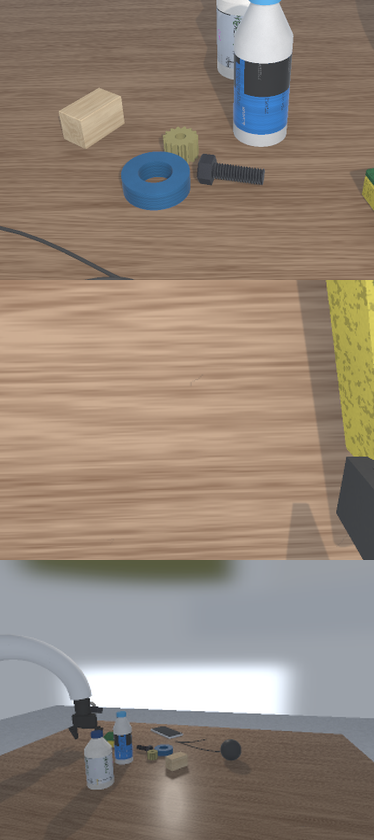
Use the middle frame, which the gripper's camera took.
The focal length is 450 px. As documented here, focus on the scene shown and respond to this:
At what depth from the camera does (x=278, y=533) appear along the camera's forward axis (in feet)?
0.48

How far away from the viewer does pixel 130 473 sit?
12.9 cm

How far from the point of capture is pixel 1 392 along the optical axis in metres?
0.11

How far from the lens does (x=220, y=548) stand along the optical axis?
145mm
